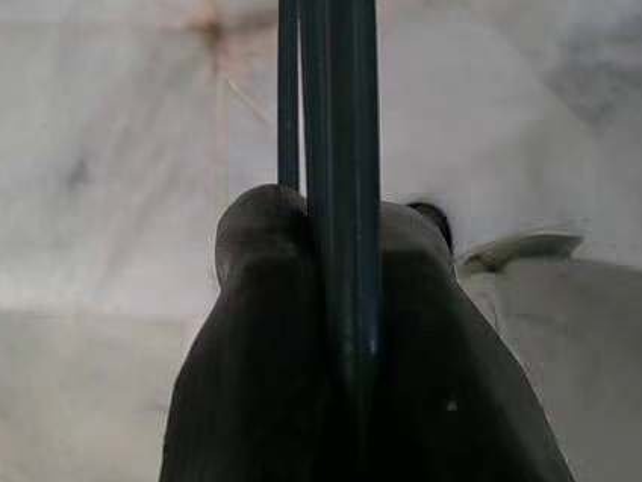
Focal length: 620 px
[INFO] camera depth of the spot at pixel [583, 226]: 62.0 cm
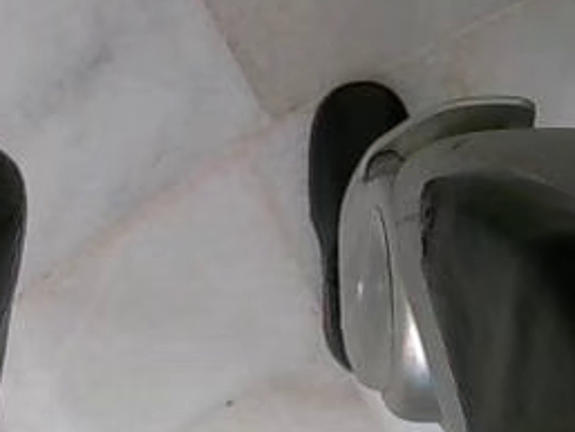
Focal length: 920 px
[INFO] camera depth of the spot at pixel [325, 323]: 62.7 cm
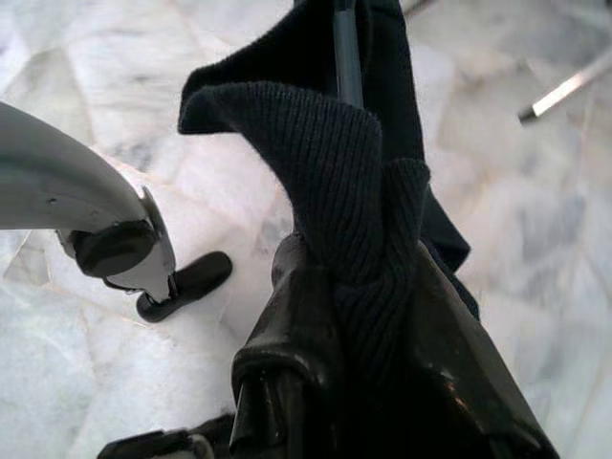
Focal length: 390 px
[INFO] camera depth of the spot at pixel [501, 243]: 76.3 cm
